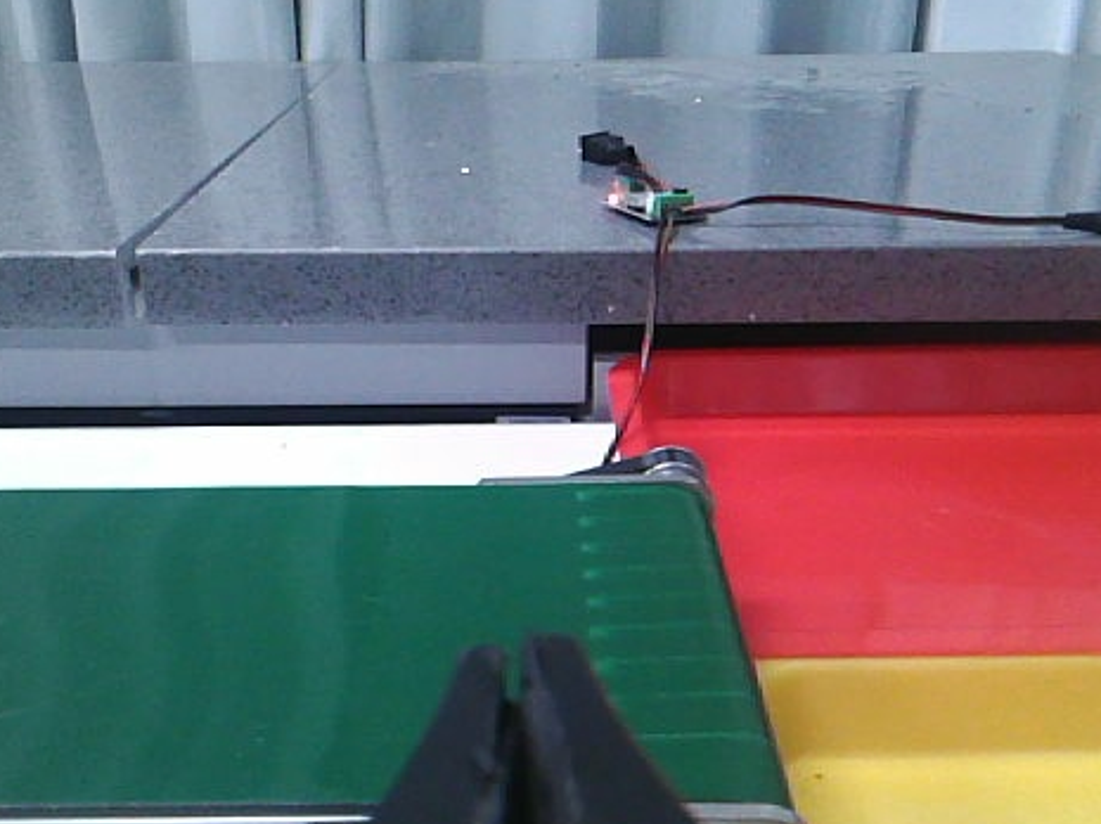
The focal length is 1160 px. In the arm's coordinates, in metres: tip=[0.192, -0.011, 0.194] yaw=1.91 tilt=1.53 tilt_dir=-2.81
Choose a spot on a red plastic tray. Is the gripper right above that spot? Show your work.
Red plastic tray: pixel (926, 500)
Going straight down, the gripper lands: below the image
Offset right in the image ~ 0.182 m
Offset up in the image ~ 0.372 m
Image right, in the arm's axes = (cos(yaw), sin(yaw)) = (cos(1.91), sin(1.91)) = (-0.333, 0.943)
Image up, in the arm's axes = (-sin(yaw), cos(yaw)) = (-0.943, -0.333)
Move = offset right * image right + offset up * image up = 0.182 * (-0.333, 0.943) + 0.372 * (-0.943, -0.333) = (-0.411, 0.048) m
New position = tip + move = (0.192, -0.011) + (-0.411, 0.048) = (-0.219, 0.037) m
Length of the move = sqrt((-0.411)**2 + 0.048**2) = 0.414 m
Lined up (within 0.02 m)? 0.414 >= 0.02, so no
